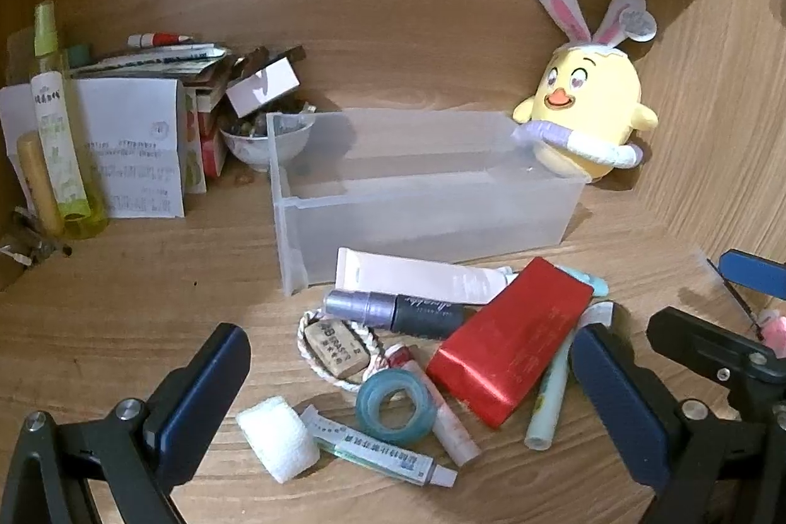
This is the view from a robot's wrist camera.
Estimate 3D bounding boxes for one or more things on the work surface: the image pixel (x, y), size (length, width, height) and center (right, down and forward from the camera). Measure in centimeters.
1. white bandage roll: [277, 436], [3.2, 2.6, 3.7], [-5.3, 8.9, 16.5] cm

